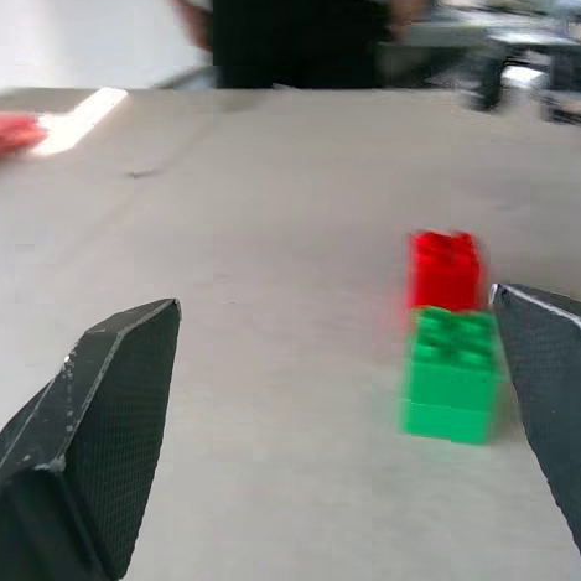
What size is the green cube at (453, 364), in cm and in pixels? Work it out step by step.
True span: about 4.8 cm
Edge pixels: (443, 438), (461, 313)
Apparent span = sqrt((461 - 443)^2 + (438 - 313)^2) = 126 px
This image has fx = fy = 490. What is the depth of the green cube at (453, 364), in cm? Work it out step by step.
Depth = focal length * true span / apparent span = 490 * 4.8 / 126 = 18.7 cm
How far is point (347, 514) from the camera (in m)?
0.16
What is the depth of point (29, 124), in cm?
49.4
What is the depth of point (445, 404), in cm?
17.9
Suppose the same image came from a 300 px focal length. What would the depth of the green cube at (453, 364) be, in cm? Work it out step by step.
Depth = focal length * true span / apparent span = 300 * 4.8 / 126 = 11.4 cm
